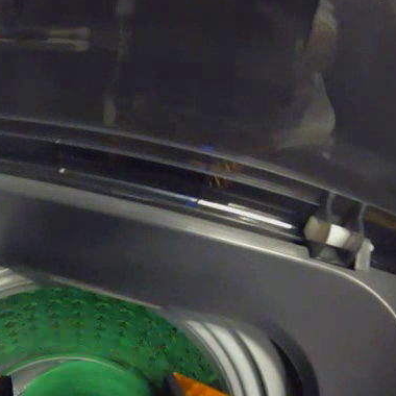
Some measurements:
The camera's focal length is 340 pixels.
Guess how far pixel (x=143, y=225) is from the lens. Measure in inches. 6.0 inches
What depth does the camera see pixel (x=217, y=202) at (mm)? 190 millimeters
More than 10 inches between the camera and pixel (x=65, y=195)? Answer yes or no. No
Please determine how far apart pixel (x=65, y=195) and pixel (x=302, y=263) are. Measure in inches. 4.6 inches
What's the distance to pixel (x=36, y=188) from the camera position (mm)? 150 millimeters
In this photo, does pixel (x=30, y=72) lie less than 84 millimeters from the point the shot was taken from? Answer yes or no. No
